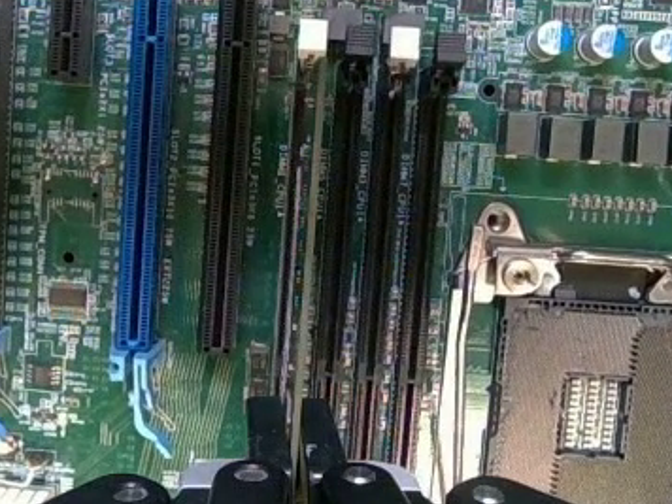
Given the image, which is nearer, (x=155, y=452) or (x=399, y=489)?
(x=399, y=489)

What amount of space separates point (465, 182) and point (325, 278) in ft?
0.14

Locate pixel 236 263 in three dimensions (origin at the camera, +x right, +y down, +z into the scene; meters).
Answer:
(-0.025, 0.003, 0.185)

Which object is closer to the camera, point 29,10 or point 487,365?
point 29,10

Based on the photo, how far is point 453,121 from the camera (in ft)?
0.62

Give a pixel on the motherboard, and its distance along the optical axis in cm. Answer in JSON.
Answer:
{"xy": [65, 242], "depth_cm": 18.4}

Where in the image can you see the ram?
(304, 370)

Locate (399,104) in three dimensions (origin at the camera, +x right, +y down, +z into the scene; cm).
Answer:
(1.5, -3.6, 18.3)

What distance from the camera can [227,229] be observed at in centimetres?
18.4

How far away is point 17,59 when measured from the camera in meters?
0.18

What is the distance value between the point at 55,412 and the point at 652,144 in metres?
0.16

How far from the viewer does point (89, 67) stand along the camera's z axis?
0.18m

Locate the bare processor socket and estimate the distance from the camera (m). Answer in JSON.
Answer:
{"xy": [601, 389], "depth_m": 0.200}

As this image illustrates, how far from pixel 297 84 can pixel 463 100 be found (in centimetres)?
4.2

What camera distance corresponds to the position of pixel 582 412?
20.0 cm

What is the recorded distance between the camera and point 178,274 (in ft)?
0.62

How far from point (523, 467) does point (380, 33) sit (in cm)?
11.6

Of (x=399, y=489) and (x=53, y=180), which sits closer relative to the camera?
(x=399, y=489)

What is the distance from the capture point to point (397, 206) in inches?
7.45

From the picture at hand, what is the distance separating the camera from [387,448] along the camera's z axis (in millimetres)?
195
